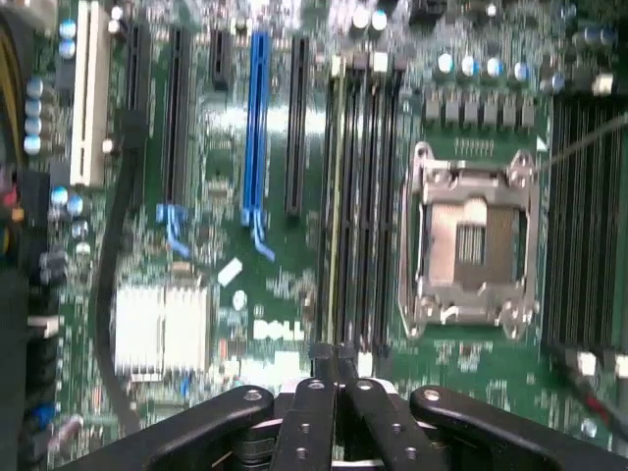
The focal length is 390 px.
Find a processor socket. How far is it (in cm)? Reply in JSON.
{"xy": [476, 210], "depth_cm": 20.5}
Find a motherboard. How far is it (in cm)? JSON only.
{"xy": [285, 177], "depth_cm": 20.2}
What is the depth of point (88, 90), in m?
0.18
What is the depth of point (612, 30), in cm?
21.3
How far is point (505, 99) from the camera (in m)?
0.21
